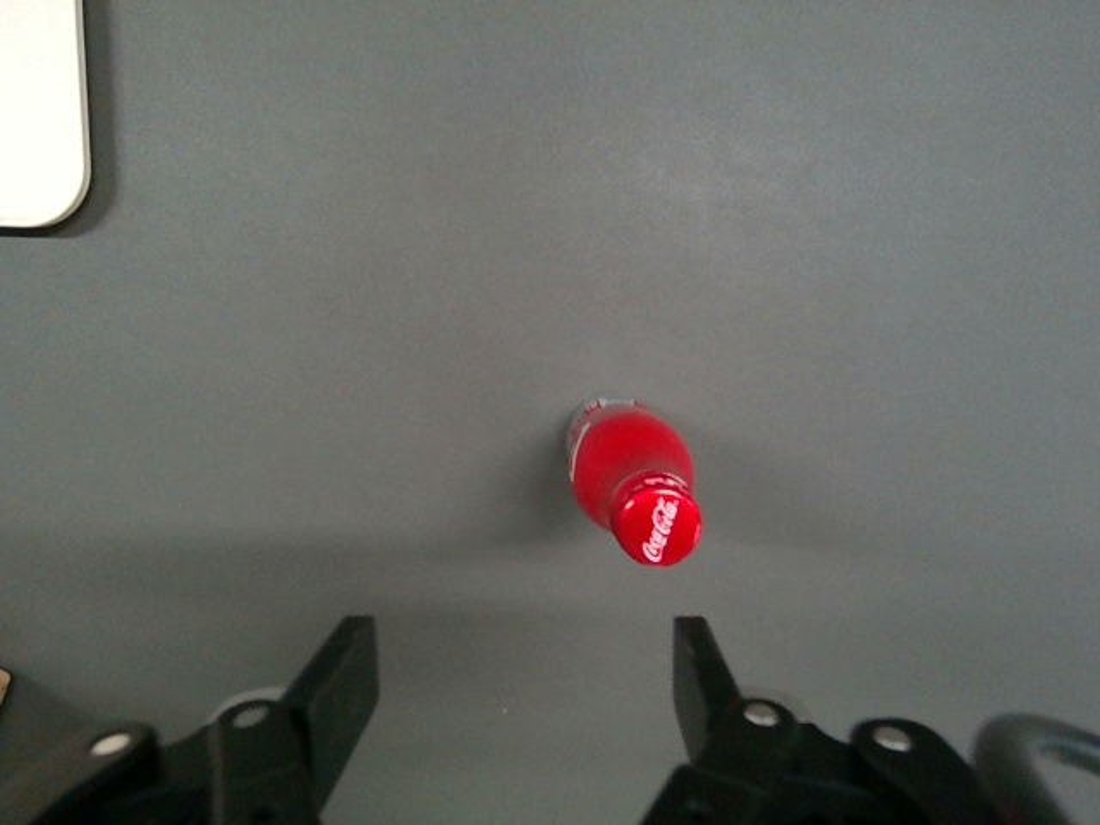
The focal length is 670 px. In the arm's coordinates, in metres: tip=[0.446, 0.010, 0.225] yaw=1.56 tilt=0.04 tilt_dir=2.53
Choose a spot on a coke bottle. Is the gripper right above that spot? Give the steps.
Coke bottle: pixel (631, 471)
Spot straight below the gripper: (534, 466)
Gap right in the picture ≈ 0.038 m
Gap up in the picture ≈ 0.024 m
Picture right, in the arm's axes = (cos(yaw), sin(yaw)) = (cos(1.56), sin(1.56)) = (0.011, 1.000)
Picture up, in the arm's axes = (-sin(yaw), cos(yaw)) = (-1.000, 0.011)
Move = gap right · picture right + gap up · picture up = 0.038 · (0.011, 1.000) + 0.024 · (-1.000, 0.011) = (-0.024, 0.038) m
Goal = tip + move = (0.446, 0.010) + (-0.024, 0.038) = (0.422, 0.048) m
Distance to move = √((-0.024)² + 0.038²) = 0.045 m
Lined up (within 0.02 m)? 0.045 ≥ 0.02, so no
